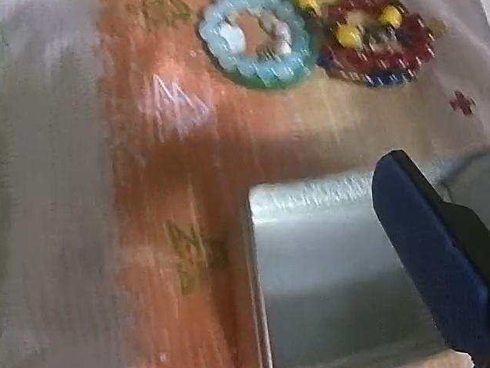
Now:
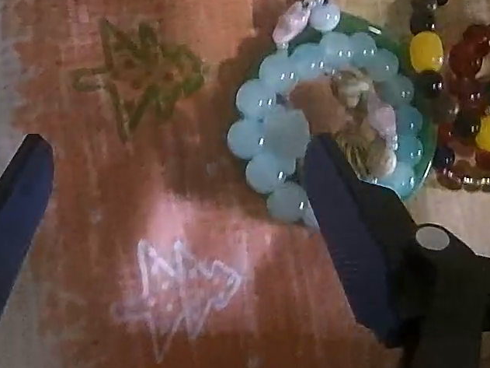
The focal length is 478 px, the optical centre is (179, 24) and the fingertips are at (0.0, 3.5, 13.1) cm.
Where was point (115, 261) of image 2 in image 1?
[142, 84]
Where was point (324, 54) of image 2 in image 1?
[250, 0]
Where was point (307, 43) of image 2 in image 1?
out of view
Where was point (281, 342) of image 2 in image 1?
[233, 150]
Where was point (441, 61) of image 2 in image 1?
[315, 4]
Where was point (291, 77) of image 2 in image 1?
[232, 8]
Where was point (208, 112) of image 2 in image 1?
[192, 28]
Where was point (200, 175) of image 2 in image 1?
[187, 55]
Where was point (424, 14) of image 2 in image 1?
out of view
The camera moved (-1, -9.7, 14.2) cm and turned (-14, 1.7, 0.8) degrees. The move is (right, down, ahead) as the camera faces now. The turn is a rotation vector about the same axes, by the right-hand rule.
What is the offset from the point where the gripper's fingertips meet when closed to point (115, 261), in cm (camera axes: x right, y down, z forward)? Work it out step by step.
Match in image 1: (142, 84)
Lens distortion: large, but it mostly cancels out here
Corrected for the turn = (142, 84) rotated by (14, -1.7, -0.8) degrees = (128, -33)
Parallax in y = -33 − 261 = -294 px
Pixels from centre = -33 − 24 = -57 px
Depth = (focal length × move down − pixels from centre × move ahead) / parallax = (478 × (-9.7) − (-57) × 14.2) / (-294) = (-4636.6 − (-809.4)) / (-294) = -3827.2 / (-294) = 13.0 cm
Right of the camera ≈ -1.9 cm
Down from the camera ≈ 7.1 cm
Offset = (right, down, depth) − fingertips = (-1.9, 7.1, 13.0) − (0.0, 3.5, 13.1) = (-1.9, 3.6, -0.1) cm
Between the fingers? no
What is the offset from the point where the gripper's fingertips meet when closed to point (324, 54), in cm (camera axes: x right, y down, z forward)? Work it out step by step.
Match in image 1: (250, 0)
Lens distortion: small
Corrected for the turn = (250, 0) rotated by (14, -1.7, -0.8) degrees = (237, -122)
Parallax in y = -122 − 54 = -176 px
Pixels from centre = -122 − 24 = -146 px
Depth = (focal length × move down − pixels from centre × move ahead) / parallax = (478 × (-9.7) − (-146) × 14.2) / (-176) = (-4636.6 − (-2073.2)) / (-176) = -2563.4 / (-176) = 14.6 cm
Right of the camera ≈ 4.6 cm
Down from the camera ≈ 0.9 cm
Offset = (right, down, depth) − fingertips = (4.6, 0.9, 14.6) − (0.0, 3.5, 13.1) = (4.6, -2.6, 1.5) cm
Between the fingers? no
